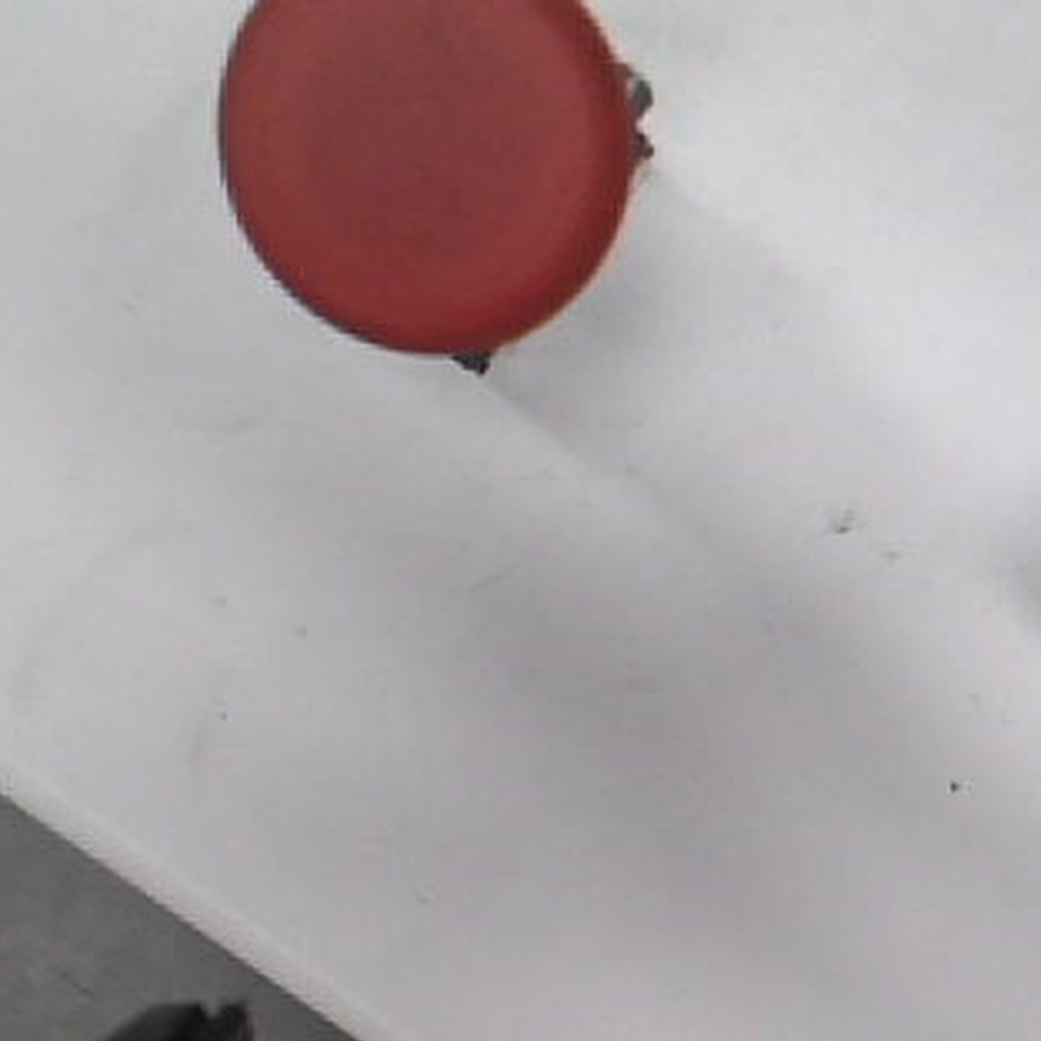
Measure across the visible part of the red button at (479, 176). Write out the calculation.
Actual span ≈ 3.7 cm
Opposite edges: (225, 176), (628, 176)
Span in the image = 628 - 225 = 403 px
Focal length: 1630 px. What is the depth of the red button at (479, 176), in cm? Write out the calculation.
Distance = focal length × actual span / span in the image = 1630 × 3.7 / 403 = 15.0 cm
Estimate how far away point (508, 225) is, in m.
0.152
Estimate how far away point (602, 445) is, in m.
0.231
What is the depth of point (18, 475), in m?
0.230
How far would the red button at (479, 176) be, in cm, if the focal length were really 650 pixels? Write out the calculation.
Distance = focal length × actual span / span in the image = 650 × 3.7 / 403 = 6.0 cm
